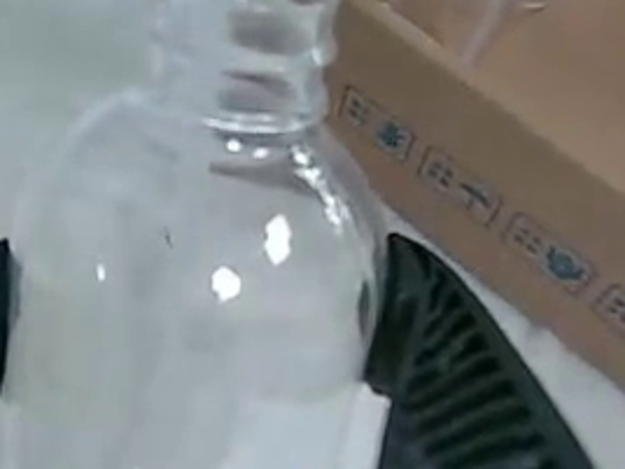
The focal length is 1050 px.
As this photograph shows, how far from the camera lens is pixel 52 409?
13.9 cm

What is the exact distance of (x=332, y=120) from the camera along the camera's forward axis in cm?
23.5

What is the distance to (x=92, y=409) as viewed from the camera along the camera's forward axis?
14.0cm

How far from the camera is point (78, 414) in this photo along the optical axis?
140 mm

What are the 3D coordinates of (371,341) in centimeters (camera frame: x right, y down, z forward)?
(0.7, 1.3, 13.0)

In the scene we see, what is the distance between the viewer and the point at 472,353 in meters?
0.11

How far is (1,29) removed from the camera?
0.26 metres

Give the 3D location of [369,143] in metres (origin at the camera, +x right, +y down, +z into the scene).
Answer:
(0.012, -0.020, 0.231)

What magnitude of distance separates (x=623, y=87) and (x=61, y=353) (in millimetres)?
190

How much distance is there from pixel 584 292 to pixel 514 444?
0.12m

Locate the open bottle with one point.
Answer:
(183, 262)

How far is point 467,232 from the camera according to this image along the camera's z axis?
230 millimetres

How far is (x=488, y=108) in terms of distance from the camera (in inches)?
7.87
